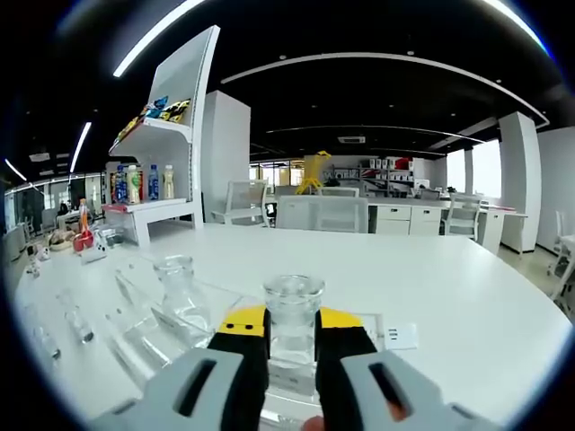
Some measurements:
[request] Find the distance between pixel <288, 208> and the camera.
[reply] 0.966 metres
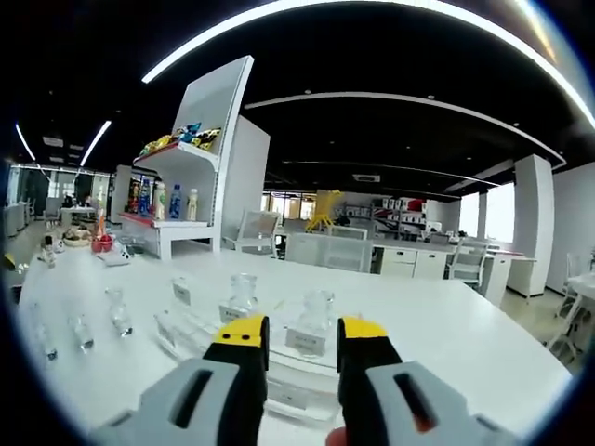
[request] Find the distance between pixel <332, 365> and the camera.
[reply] 0.199 metres
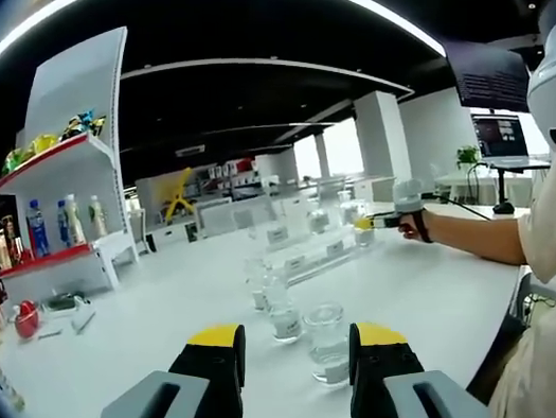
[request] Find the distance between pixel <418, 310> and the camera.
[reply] 0.256 metres
